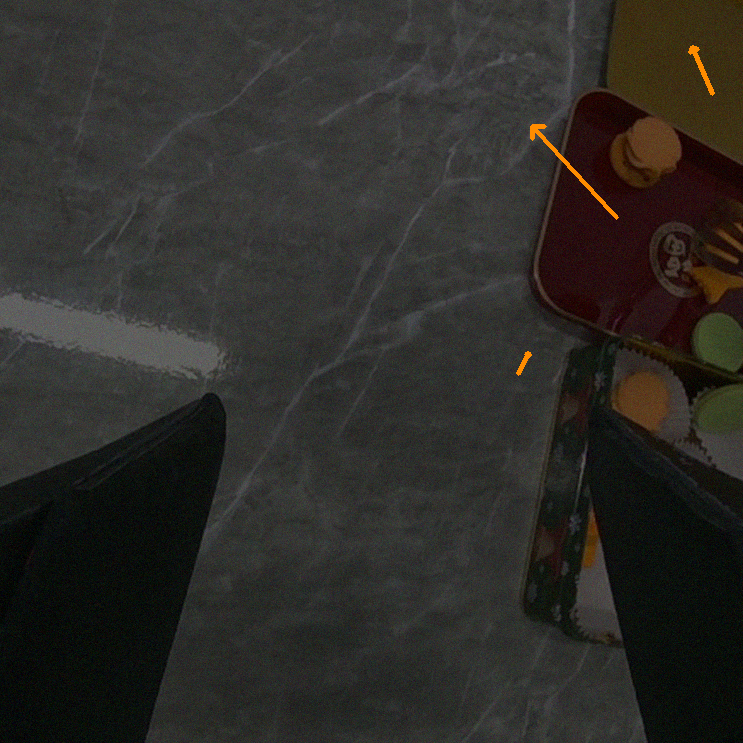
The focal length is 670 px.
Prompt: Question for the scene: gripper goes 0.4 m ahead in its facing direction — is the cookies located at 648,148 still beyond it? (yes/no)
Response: No.

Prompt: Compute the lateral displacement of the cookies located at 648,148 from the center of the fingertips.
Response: Right: 0.150 m.

